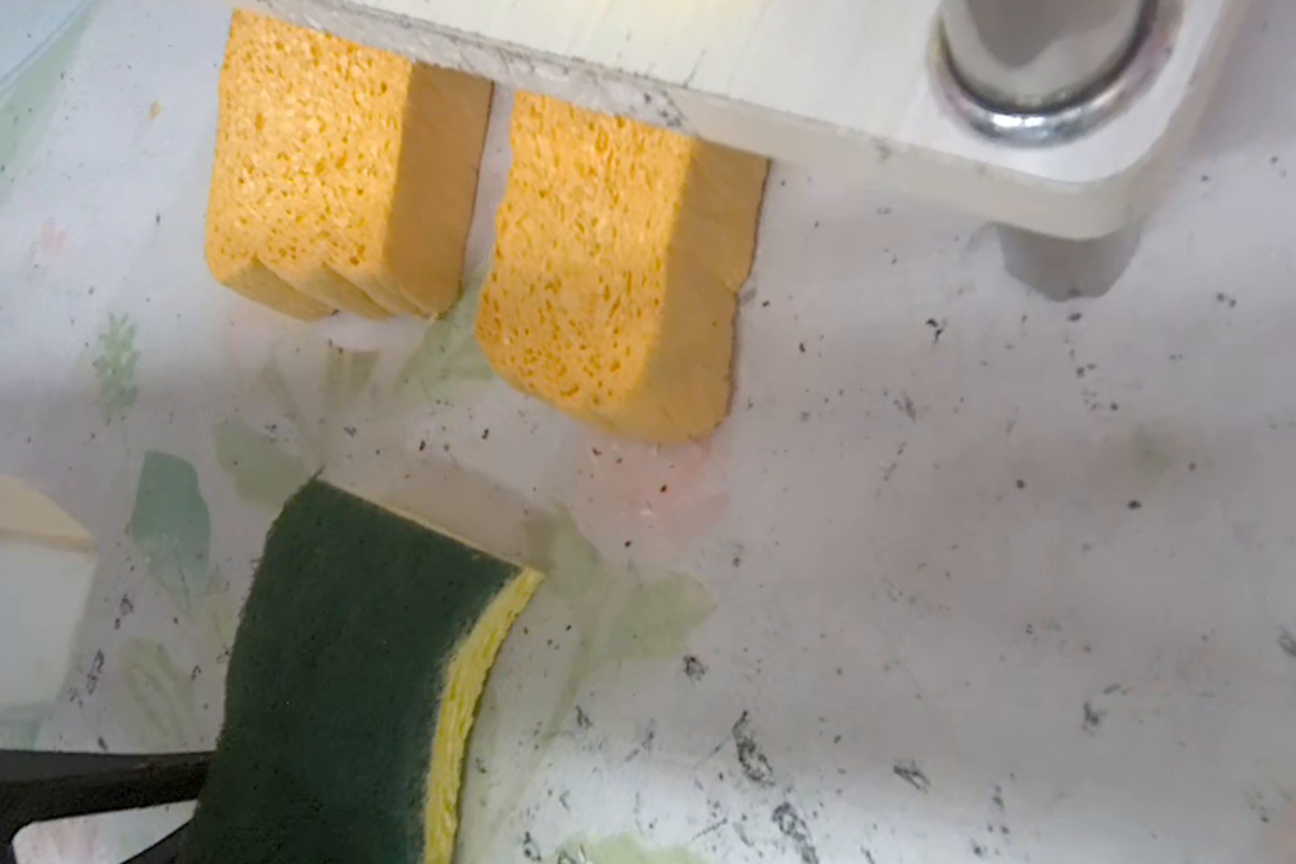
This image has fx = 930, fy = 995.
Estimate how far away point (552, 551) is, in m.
0.223
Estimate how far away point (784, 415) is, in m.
0.204
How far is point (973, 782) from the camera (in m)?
0.177
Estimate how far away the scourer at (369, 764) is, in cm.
22.8
